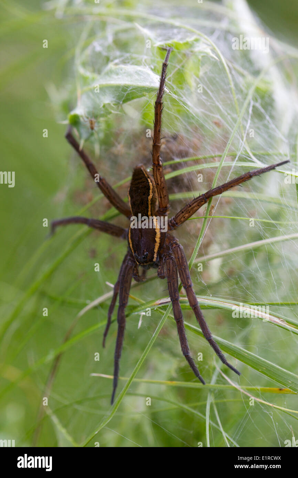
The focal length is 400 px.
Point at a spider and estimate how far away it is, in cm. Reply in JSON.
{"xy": [154, 236], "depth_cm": 7.6}
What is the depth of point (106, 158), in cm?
9.0
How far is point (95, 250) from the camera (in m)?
0.092
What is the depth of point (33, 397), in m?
0.105
